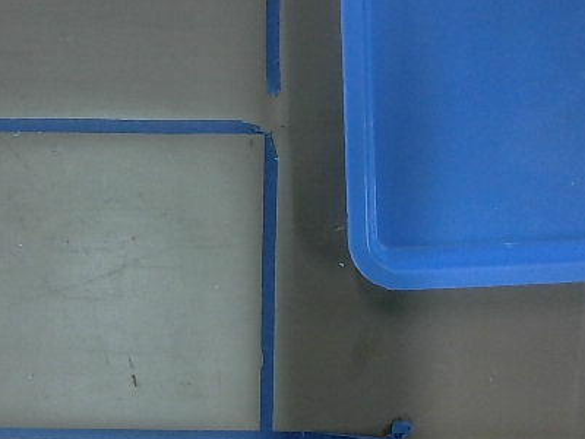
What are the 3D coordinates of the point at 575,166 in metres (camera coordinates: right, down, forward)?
(0.205, -0.039, 0.513)

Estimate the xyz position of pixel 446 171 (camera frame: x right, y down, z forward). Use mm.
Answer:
(112, -35, 507)

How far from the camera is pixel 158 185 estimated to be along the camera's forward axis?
494 mm

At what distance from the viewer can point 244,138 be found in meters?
0.493

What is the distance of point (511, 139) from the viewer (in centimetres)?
50.6

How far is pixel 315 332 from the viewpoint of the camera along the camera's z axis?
520 millimetres

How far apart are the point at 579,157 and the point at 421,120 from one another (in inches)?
4.67

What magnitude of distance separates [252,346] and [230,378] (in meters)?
0.031

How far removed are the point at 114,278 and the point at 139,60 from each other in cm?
16.2

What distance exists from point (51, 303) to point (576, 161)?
40.3 centimetres

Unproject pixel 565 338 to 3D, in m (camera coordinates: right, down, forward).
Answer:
(0.206, 0.090, 0.534)

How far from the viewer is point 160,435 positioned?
0.523 m

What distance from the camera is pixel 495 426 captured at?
1.775 ft

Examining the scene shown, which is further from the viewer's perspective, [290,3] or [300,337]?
[300,337]

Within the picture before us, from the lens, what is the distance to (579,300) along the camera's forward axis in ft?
1.738

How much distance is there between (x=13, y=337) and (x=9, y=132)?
0.156m

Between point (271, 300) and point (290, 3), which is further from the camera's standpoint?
point (271, 300)

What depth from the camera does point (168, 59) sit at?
48.1 cm

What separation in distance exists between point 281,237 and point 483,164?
15.6cm

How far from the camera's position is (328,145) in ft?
1.635
